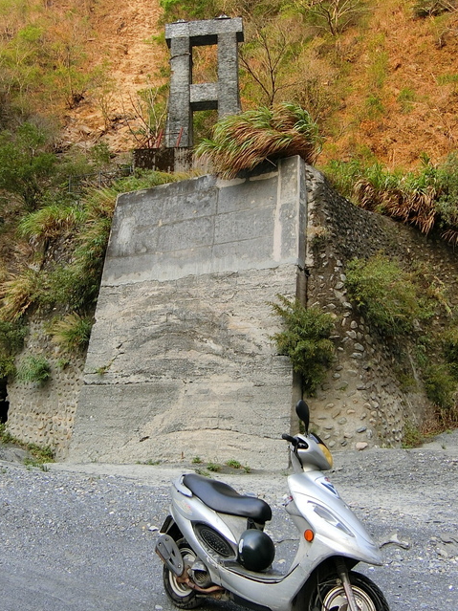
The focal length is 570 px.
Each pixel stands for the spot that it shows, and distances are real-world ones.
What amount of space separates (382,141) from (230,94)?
5794mm

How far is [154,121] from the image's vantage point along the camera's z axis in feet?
58.7

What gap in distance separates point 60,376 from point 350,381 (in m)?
5.45

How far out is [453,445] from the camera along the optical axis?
25.6 ft

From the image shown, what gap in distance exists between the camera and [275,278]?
838cm

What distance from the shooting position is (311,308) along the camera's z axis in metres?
8.12

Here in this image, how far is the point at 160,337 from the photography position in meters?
9.09

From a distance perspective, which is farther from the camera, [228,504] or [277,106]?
[277,106]

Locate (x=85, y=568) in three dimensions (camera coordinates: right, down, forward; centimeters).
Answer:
(-96, 175, 397)

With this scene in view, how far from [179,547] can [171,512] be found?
7.6 inches

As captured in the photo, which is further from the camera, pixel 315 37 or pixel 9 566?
pixel 315 37

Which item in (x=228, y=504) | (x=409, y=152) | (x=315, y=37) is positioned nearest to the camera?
(x=228, y=504)

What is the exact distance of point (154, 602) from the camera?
345 cm

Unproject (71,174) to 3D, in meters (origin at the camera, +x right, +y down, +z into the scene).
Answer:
(-4.50, -3.74, 15.90)

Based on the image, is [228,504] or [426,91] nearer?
[228,504]

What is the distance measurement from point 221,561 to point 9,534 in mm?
2328

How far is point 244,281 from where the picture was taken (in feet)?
28.3

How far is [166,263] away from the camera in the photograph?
9.44 m

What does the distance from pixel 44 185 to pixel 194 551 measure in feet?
48.1

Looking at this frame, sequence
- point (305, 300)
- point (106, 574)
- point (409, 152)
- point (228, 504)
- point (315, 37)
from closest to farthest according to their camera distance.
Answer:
point (228, 504) < point (106, 574) < point (305, 300) < point (409, 152) < point (315, 37)

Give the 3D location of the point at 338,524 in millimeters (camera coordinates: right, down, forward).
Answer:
(496, 995, 2745)

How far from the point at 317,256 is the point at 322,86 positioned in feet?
35.9

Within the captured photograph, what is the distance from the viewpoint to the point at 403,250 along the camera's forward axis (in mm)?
10146
